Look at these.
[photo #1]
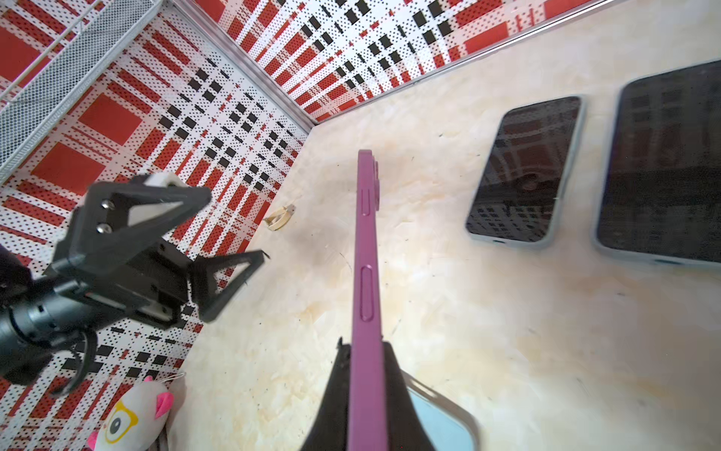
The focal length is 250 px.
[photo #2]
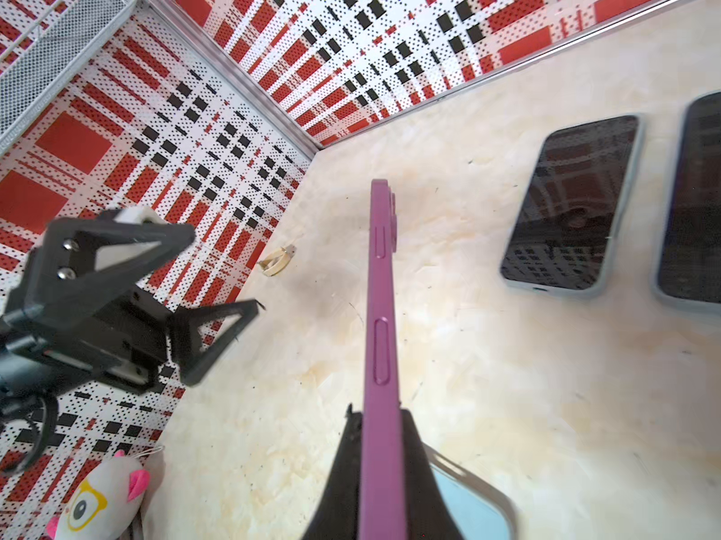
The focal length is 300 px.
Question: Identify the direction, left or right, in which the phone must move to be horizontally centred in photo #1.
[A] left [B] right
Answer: [A] left

